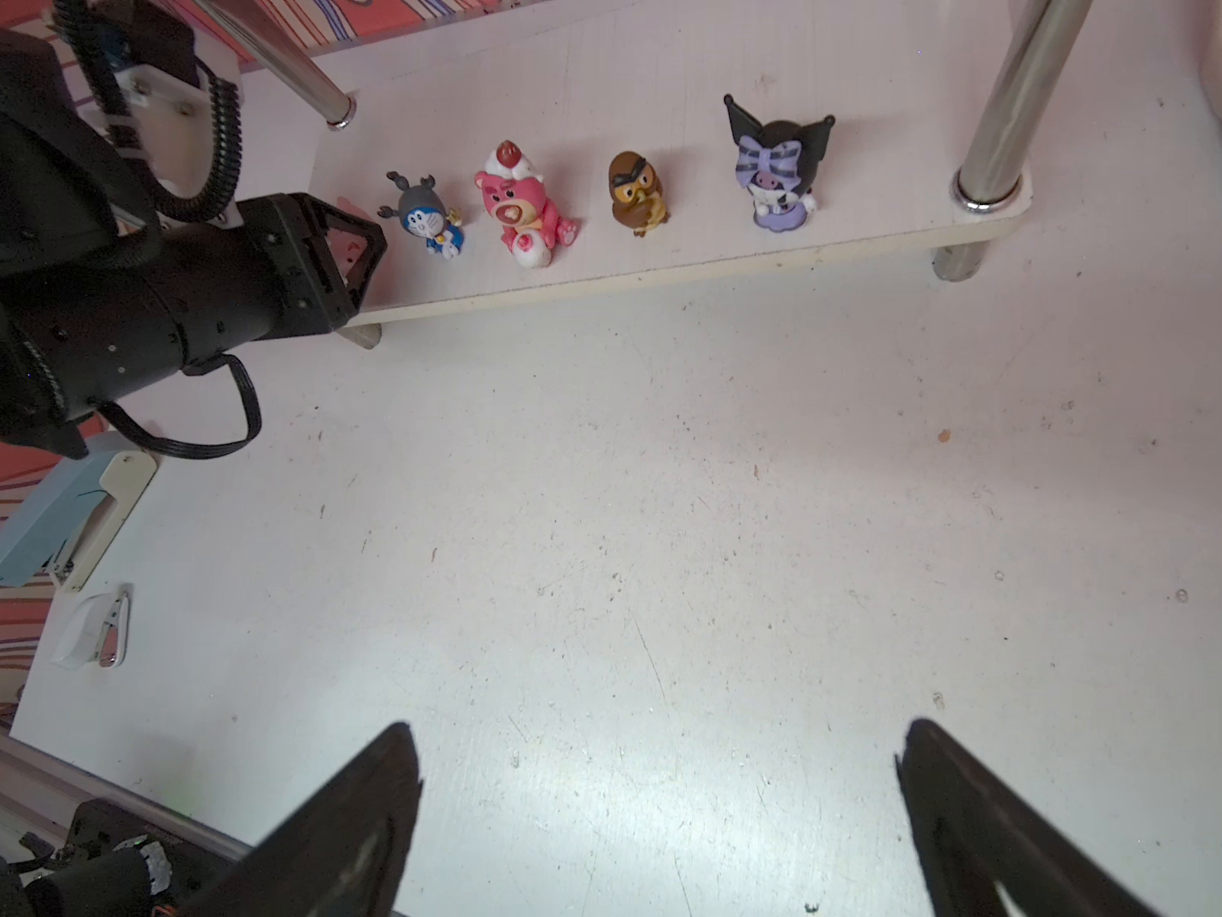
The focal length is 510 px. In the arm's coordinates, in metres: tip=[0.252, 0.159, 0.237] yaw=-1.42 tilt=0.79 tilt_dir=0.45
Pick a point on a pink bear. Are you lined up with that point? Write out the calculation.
Pink bear: at (523, 207)
Going straight down, the gripper lands at: (766, 660)
Offset right in the picture ≈ -0.120 m
Offset up in the picture ≈ 0.239 m
Picture right, in the arm's axes = (cos(yaw), sin(yaw)) = (cos(-1.42), sin(-1.42)) = (0.150, -0.989)
Picture up, in the arm's axes = (-sin(yaw), cos(yaw)) = (0.989, 0.150)
Move = offset right · picture right + offset up · picture up = -0.120 · (0.150, -0.989) + 0.239 · (0.989, 0.150) = (0.218, 0.155) m
New position = tip + move = (0.252, 0.159) + (0.218, 0.155) = (0.470, 0.314) m
Distance to move = √(0.218² + 0.155²) = 0.267 m
Lined up (within 0.02 m)? 0.267 ≥ 0.02, so no
